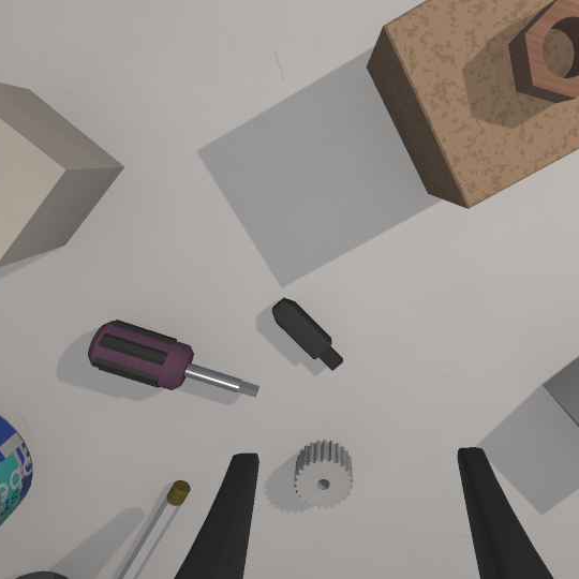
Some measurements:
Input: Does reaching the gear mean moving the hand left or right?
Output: Left
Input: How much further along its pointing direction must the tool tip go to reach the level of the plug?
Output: 10.4 centimeters
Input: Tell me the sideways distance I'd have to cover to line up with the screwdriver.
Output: Left by 9.9 centimeters
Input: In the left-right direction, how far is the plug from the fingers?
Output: Left by 2.5 centimeters
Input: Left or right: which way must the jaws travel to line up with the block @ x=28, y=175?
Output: Left
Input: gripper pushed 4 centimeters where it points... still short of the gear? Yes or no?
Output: Yes
